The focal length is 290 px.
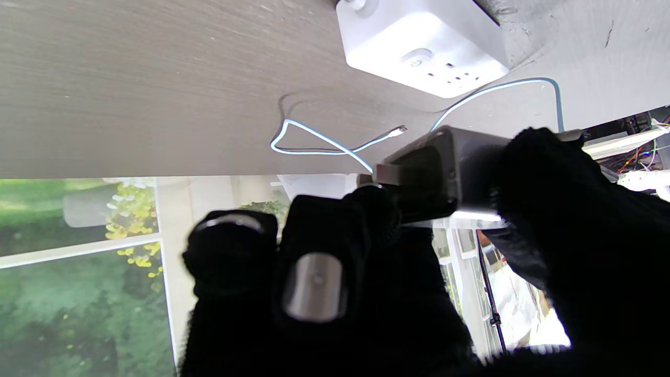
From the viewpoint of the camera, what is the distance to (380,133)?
14.89 inches

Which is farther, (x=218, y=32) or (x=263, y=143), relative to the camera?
(x=263, y=143)

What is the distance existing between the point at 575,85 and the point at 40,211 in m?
0.647

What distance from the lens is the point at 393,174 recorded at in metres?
0.101

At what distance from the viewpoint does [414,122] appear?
0.361 meters

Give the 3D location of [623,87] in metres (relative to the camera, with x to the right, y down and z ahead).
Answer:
(0.388, -0.136, 0.386)

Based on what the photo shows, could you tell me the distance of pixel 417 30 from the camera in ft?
0.413

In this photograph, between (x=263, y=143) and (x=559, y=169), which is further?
(x=263, y=143)

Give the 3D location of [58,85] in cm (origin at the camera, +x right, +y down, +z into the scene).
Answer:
(-16.1, -5.8, 16.1)

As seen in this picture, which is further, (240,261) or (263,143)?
(263,143)

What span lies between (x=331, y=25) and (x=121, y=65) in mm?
118

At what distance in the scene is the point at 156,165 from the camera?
0.328 metres

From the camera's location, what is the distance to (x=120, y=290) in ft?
1.205

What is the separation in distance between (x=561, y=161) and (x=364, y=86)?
0.618 feet

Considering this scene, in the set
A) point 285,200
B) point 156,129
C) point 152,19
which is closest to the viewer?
point 152,19

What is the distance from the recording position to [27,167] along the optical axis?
263 mm

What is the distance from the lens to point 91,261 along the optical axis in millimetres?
353

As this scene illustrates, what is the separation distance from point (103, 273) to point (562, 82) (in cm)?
60.2

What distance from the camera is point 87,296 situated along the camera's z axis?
34.5cm

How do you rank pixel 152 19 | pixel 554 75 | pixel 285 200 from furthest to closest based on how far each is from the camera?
pixel 285 200 > pixel 554 75 > pixel 152 19

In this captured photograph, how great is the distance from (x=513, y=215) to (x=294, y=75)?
17.1 centimetres

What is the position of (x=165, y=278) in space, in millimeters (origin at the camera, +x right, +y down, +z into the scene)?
(-250, 132, 404)

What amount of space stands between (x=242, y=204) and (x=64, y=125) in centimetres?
30.0
